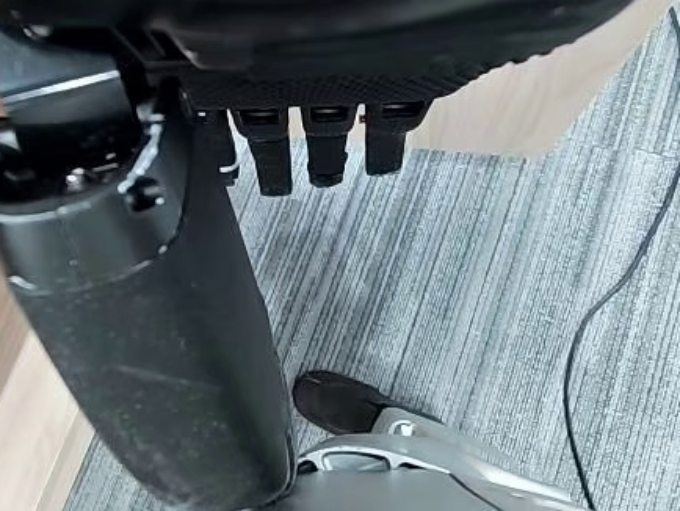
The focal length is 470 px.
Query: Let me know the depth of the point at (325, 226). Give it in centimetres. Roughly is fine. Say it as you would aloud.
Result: Sixty-two centimetres
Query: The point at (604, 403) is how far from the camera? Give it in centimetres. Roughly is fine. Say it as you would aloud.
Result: Fifty-nine centimetres
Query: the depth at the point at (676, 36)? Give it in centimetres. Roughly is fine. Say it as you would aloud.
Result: Sixty-five centimetres
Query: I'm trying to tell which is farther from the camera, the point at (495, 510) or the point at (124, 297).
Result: The point at (495, 510)
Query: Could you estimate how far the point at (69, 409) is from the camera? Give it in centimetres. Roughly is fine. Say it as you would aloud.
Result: Forty-four centimetres
